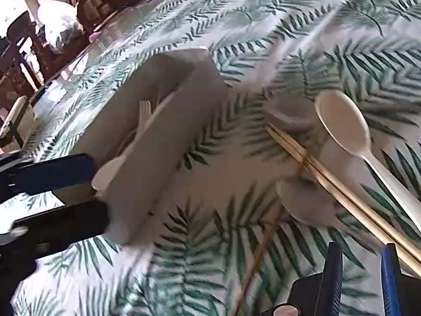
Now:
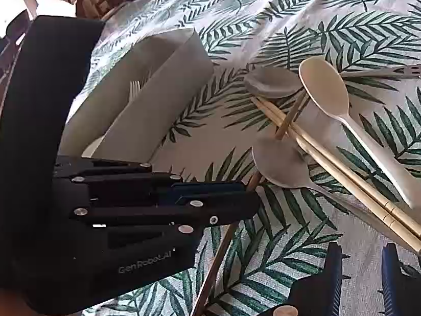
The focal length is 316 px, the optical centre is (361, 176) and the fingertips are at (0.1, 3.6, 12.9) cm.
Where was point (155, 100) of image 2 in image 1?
[170, 125]
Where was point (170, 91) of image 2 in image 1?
[185, 115]
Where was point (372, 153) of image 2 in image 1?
[394, 192]
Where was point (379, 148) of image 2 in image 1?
[402, 188]
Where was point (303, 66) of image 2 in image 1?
[320, 99]
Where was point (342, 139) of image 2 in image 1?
[365, 177]
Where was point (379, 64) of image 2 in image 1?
[399, 95]
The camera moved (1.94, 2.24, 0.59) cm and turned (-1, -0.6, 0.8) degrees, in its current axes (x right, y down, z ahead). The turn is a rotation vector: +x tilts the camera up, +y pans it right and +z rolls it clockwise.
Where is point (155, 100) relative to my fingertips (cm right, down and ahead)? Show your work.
Same point in image 1: (170, 125)
Lens distortion: too large to triangulate
Estimated depth ≈ 23.6 cm
Right of the camera ≈ -18.7 cm
Down from the camera ≈ -6.9 cm
From the fingertips = (right, down, depth) - fingertips = (-18.7, -6.9, 23.6) - (0.1, 3.6, 12.9) = (-18.8, -10.5, 10.7) cm
Between the fingers? no
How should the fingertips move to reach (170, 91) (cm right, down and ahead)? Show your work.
Same point in image 1: (185, 115)
Lens distortion: too large to triangulate
Estimated depth ≈ 25.2 cm
Right of the camera ≈ -18.1 cm
Down from the camera ≈ -8.1 cm
From the fingertips = (right, down, depth) - fingertips = (-18.1, -8.1, 25.2) - (0.1, 3.6, 12.9) = (-18.2, -11.7, 12.3) cm
Between the fingers? no
